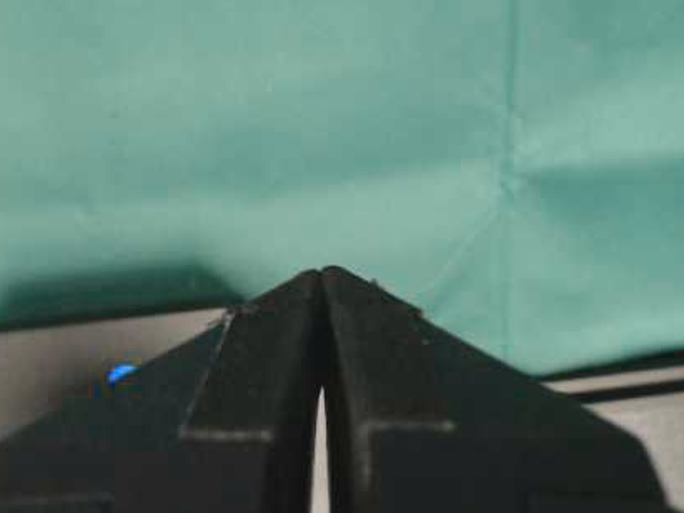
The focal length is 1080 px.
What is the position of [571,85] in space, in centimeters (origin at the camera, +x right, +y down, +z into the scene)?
(8.1, -6.0, 38.3)

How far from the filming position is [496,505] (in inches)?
3.16

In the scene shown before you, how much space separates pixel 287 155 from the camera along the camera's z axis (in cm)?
37.6

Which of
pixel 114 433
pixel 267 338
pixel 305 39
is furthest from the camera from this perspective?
pixel 305 39

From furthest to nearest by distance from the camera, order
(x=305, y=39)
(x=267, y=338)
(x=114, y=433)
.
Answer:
(x=305, y=39) → (x=267, y=338) → (x=114, y=433)

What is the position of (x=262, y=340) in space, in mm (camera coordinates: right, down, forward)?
(-9, 9, 115)

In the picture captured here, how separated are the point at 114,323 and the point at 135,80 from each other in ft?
0.29

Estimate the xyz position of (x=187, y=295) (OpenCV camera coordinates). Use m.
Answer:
(-0.056, 0.014, 0.393)

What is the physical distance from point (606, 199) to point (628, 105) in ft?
0.12

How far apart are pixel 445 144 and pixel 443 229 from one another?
0.108 feet

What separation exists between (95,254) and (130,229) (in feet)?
0.05

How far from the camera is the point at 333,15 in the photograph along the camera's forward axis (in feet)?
1.17

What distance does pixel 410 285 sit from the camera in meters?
0.41

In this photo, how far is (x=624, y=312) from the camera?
42.8 cm

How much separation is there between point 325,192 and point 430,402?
0.957 feet

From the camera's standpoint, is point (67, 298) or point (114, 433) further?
point (67, 298)

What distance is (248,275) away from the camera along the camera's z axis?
39.3cm

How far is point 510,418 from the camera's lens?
0.09 meters

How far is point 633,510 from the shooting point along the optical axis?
0.262ft

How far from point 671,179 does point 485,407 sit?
0.33 metres

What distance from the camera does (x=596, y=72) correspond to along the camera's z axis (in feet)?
1.25

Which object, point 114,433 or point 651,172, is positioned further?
point 651,172
